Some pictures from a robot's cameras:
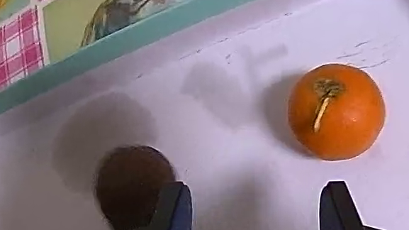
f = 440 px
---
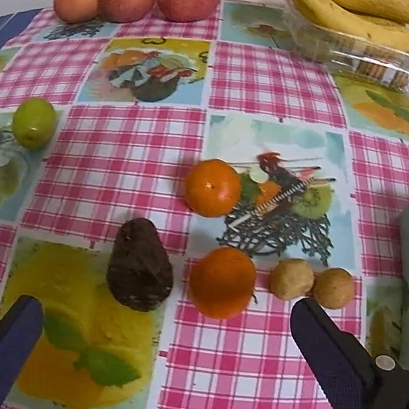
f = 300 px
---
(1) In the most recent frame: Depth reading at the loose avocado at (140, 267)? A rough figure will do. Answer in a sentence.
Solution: The z-distance from the camera to the loose avocado at (140, 267) is 0.16 m.
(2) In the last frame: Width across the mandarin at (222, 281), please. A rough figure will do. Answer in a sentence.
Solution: The span of the mandarin at (222, 281) from edge to edge is 0.04 m.
